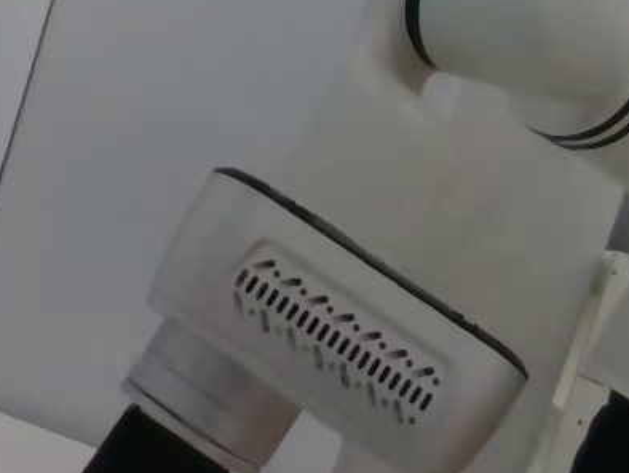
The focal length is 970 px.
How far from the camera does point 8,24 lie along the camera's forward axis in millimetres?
890

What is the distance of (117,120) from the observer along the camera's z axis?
3.152 feet

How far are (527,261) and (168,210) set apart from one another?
4.046 ft

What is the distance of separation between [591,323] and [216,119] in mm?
1287

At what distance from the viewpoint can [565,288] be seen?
2046mm

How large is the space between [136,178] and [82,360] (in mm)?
190

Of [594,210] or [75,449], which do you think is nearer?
[75,449]

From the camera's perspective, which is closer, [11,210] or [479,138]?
[11,210]

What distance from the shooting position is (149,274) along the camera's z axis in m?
0.95

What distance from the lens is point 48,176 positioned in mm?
962

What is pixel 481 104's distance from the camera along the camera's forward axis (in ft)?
6.74

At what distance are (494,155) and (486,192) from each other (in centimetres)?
7.9

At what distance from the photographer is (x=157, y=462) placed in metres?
0.35

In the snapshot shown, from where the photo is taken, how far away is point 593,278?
2.05 metres

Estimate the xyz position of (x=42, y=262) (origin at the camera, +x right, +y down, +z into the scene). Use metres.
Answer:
(-0.273, 0.027, 0.959)

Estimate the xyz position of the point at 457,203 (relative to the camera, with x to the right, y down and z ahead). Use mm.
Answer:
(292, -67, 2037)

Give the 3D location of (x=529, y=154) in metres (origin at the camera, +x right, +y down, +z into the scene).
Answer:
(0.439, -0.169, 2.056)

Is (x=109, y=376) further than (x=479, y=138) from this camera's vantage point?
No

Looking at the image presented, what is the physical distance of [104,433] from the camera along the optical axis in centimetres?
95.1

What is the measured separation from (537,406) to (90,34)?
1348mm

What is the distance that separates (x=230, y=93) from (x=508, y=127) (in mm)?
1198
